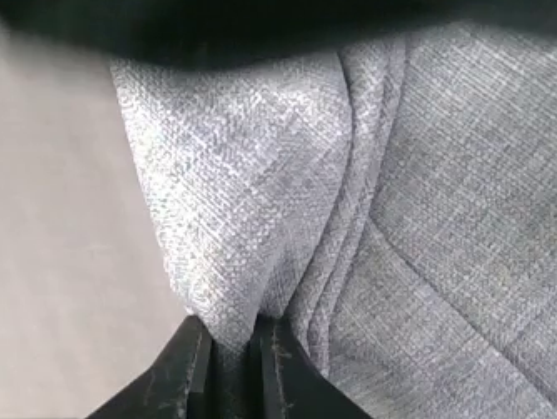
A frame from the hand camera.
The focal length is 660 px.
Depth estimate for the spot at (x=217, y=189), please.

13.1 cm.

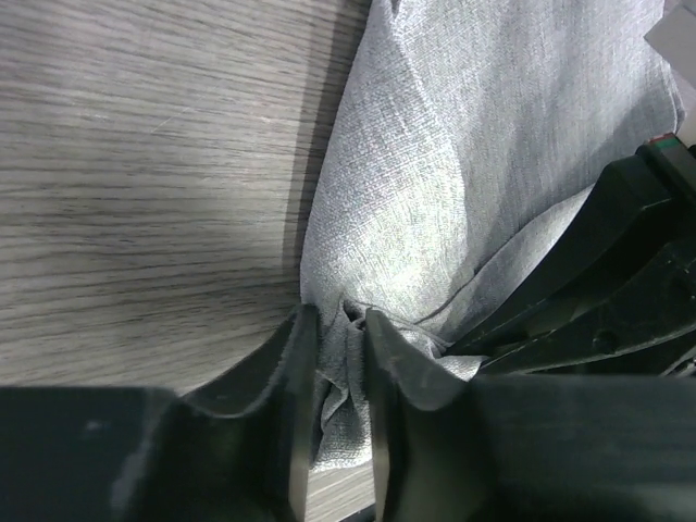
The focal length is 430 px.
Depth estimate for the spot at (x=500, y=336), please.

18.4 cm.

